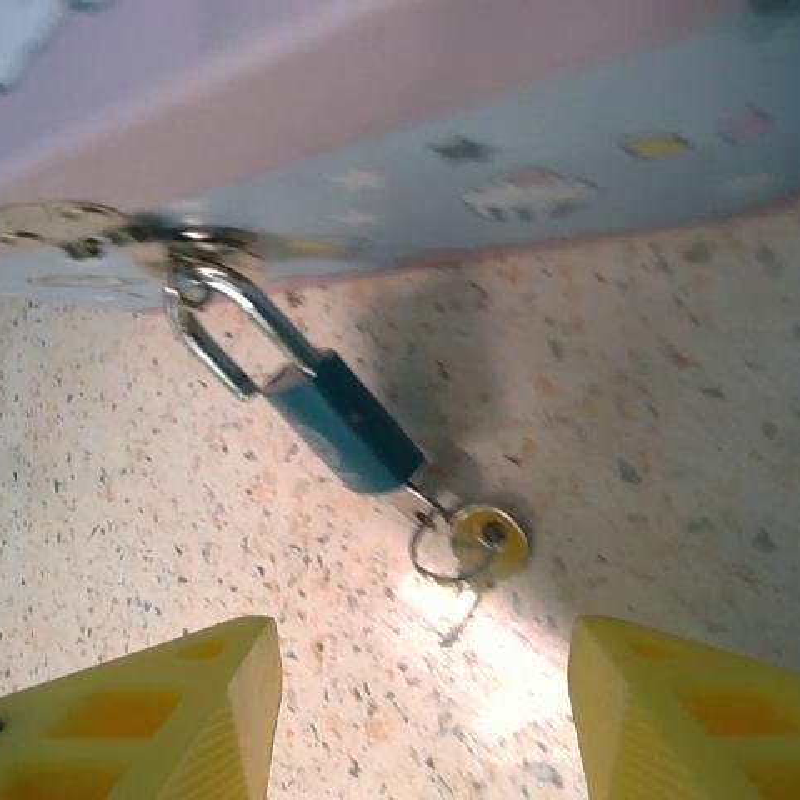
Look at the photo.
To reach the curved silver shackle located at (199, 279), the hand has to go left.
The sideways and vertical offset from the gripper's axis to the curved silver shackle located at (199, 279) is 1.3 inches left and 1.8 inches up.
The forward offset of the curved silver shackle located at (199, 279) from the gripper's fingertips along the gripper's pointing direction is 1 inch.
